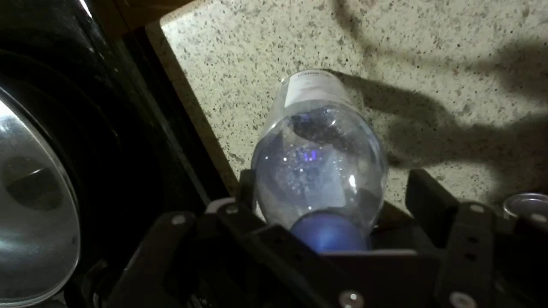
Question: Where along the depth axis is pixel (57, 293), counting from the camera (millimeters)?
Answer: 307 mm

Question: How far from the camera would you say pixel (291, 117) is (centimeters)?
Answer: 17.8 cm

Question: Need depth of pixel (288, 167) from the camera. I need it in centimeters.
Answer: 16.1 cm

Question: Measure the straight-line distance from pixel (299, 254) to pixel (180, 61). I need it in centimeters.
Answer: 30.3 cm

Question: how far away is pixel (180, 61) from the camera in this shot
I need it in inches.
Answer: 13.4 in

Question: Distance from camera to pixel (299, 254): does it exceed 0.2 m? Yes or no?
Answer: no

